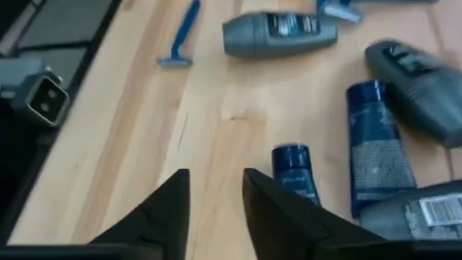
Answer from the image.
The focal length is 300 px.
Q1. Quick one, camera's view: which side of the dark blue tube at (382, 176) is farther from the gripper, right or left?
[A] left [B] right
A1. [B]

Q2. Is it wrong to say the dark blue bottle at (291, 155) isn't to the left of the dark blue tube at (382, 176)?
[A] no [B] yes
A2. [B]

